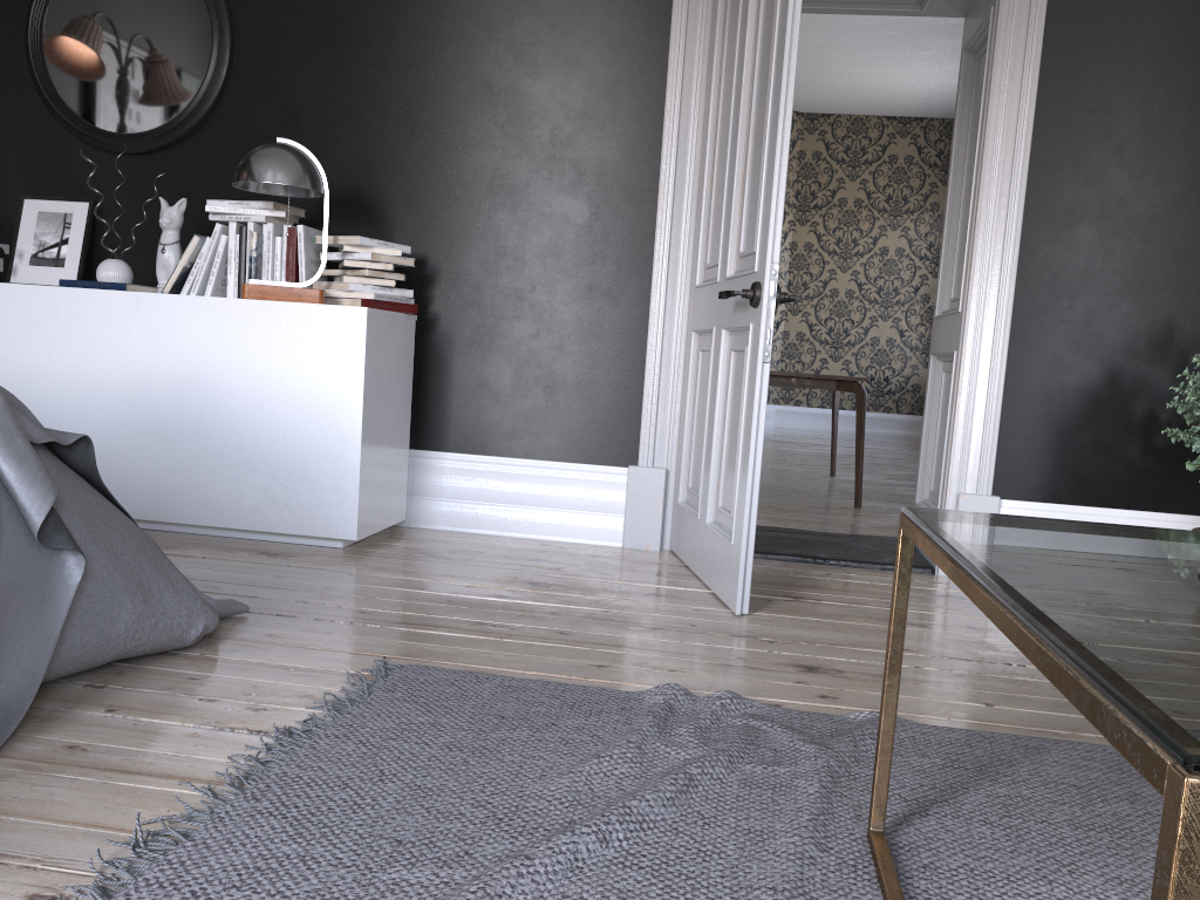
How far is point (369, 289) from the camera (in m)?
4.061
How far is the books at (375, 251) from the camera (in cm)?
409.3
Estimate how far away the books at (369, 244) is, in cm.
405.2
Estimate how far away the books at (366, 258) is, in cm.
407.6
